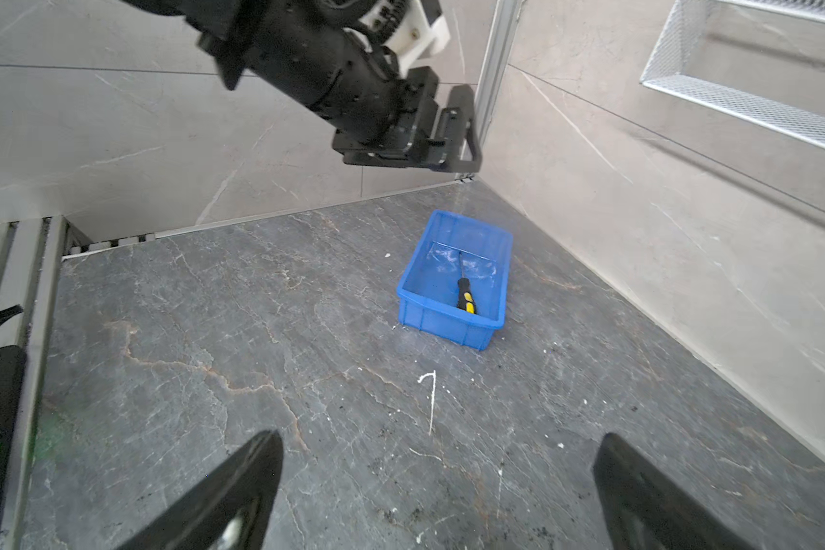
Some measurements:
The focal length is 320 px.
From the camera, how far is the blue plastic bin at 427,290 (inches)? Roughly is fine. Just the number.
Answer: 19
